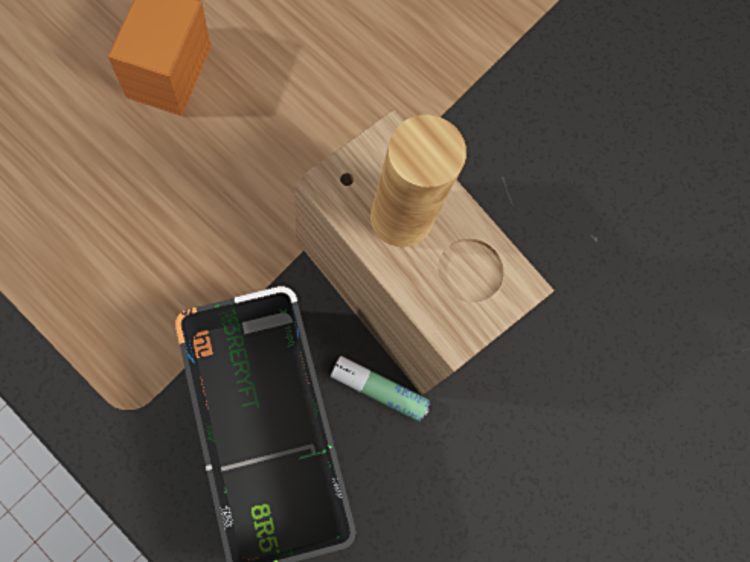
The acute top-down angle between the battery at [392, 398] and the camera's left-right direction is 26°.
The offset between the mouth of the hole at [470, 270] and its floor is 0.003 metres.
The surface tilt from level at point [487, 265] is 0°.
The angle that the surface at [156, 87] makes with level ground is 90°.
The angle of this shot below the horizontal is 75°.
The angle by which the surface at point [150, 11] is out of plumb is 90°.
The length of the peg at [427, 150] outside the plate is 0.063 metres.
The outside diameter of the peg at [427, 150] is 0.023 metres.
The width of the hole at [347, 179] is 0.005 metres.
